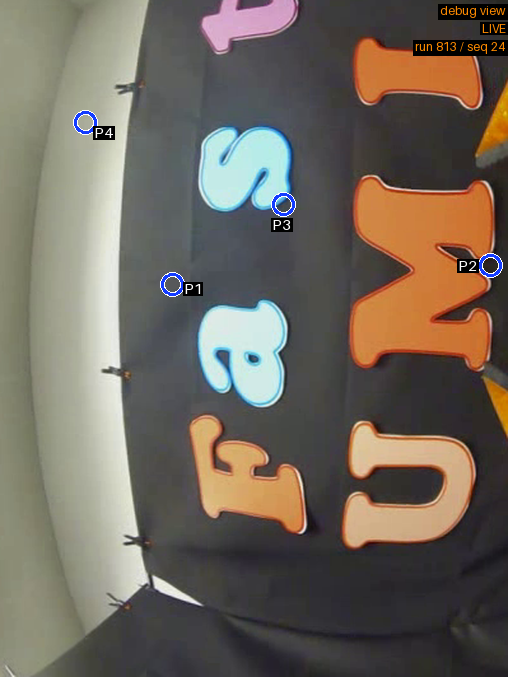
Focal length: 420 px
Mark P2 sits 23.8 inches from the camera.
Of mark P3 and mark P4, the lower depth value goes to mark P3.
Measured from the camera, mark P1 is 32.0 inches away.
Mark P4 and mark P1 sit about 63.4 inches from each other.
